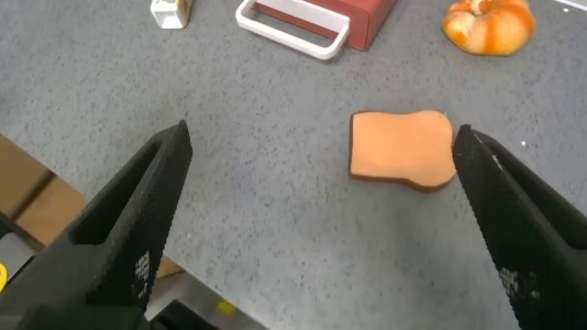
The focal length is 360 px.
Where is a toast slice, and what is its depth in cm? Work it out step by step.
Pixel: (403, 149)
Endpoints: (402, 113), (402, 182)
Span in pixels = 182 - 113 = 69 px
Physical span ≈ 8.3 cm
Distance from the camera = focal length × physical span / span in pixels = 360 × 8.3 / 69 = 43.3 cm
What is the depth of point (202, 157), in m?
0.45
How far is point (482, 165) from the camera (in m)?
0.10
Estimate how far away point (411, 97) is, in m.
0.46
